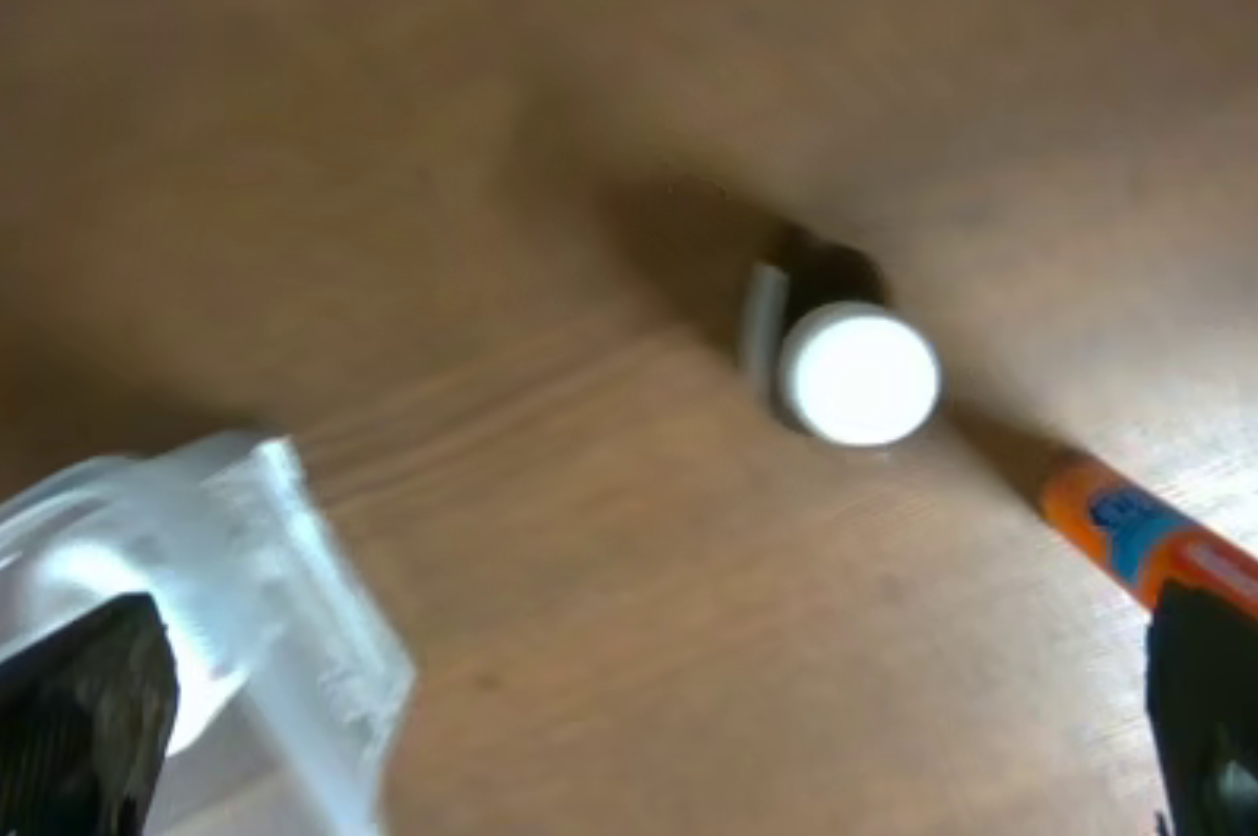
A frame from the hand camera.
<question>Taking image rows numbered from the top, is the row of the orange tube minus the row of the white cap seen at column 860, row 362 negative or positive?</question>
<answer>positive</answer>
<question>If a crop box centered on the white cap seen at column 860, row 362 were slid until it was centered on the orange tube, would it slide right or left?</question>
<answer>right</answer>
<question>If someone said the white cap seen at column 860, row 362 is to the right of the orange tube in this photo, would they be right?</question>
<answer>no</answer>
